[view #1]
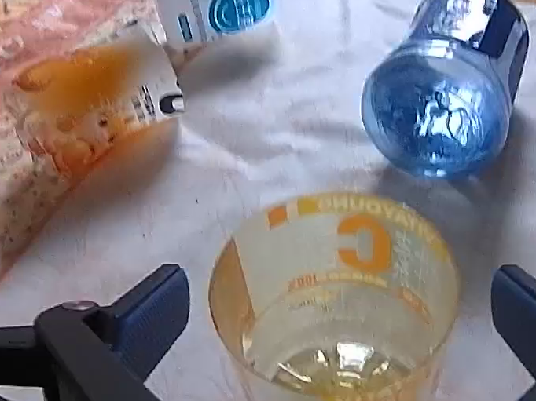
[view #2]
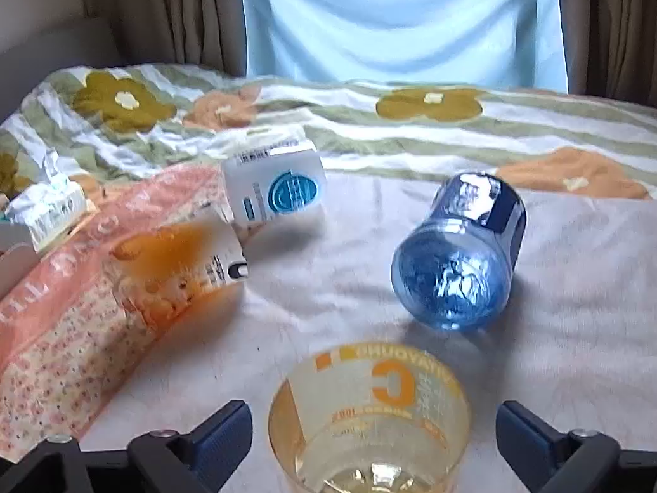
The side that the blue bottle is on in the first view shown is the right.
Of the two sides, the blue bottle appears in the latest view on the right.
